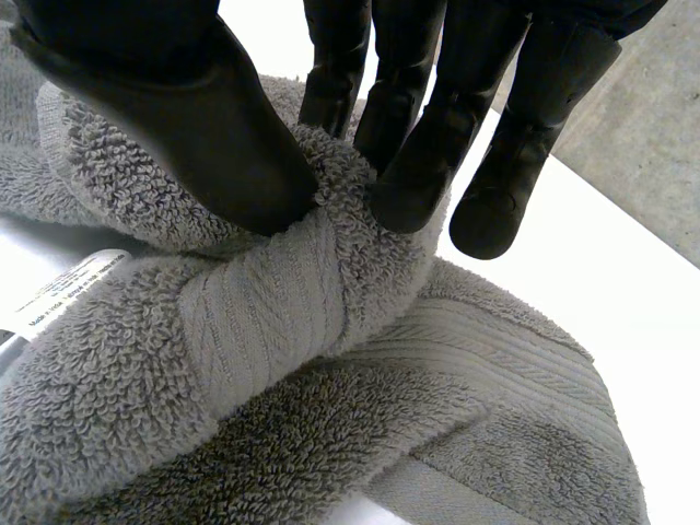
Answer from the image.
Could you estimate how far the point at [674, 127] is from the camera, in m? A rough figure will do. 0.54 m
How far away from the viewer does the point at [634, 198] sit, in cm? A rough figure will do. 58 cm
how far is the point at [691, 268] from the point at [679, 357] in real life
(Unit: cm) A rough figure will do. 17 cm
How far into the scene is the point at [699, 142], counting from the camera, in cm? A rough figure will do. 53 cm
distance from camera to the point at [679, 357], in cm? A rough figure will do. 43 cm
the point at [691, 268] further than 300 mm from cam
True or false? true
